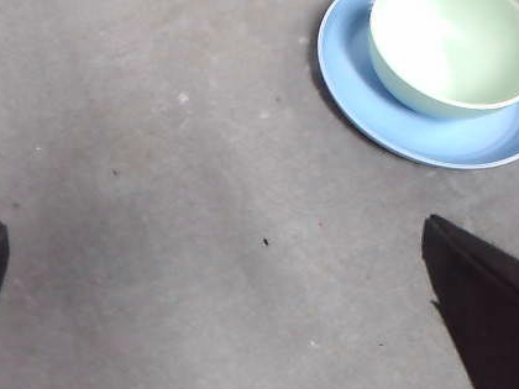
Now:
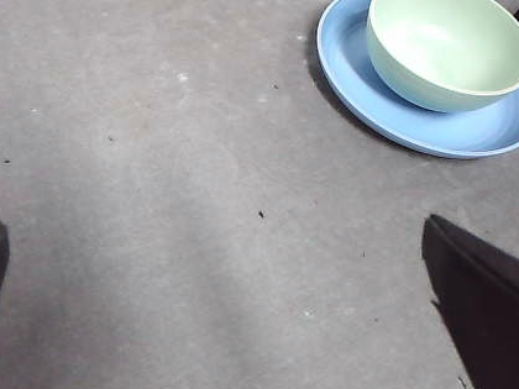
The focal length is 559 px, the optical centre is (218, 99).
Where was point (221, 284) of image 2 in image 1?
[229, 318]
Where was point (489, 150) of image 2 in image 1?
[497, 159]
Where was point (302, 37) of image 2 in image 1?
[303, 39]
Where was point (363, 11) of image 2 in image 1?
[367, 8]
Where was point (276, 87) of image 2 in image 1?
[277, 99]
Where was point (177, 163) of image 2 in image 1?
[181, 194]
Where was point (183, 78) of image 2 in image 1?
[184, 98]
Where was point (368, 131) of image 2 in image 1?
[373, 142]
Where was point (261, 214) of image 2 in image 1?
[266, 241]
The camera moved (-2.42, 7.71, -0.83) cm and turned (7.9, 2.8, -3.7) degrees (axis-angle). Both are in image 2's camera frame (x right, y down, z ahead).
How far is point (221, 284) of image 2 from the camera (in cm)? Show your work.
In image 1: (229, 318)
Lens distortion: small
Without the rotation = (229, 318) rotated by (-7.9, -2.8, 3.7) degrees = (184, 412)
Disparity in y = 412 − 284 = 128 px
Pixels from centre = 412 − 99 = 313 px
Depth = (focal length × move down − pixels from centre × move ahead) / disparity = (559 × 7.71 − 313 × (-0.83)) / 128 = (4309.89 − (-259.79)) / 128 = 4569.68 / 128 = 35.7 cm
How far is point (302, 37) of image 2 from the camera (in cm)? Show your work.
In image 1: (303, 39)
Lens distortion: small
Without the rotation = (303, 39) rotated by (-7.9, -2.8, 3.7) degrees = (276, 121)
Disparity in y = 121 − 37 = 84 px
Pixels from centre = 121 − 99 = 22 px
Depth = (focal length × move down − pixels from centre × move ahead) / disparity = (559 × 7.71 − 22 × (-0.83)) / 84 = (4309.89 − (-18.26)) / 84 = 4328.15 / 84 = 51.5 cm
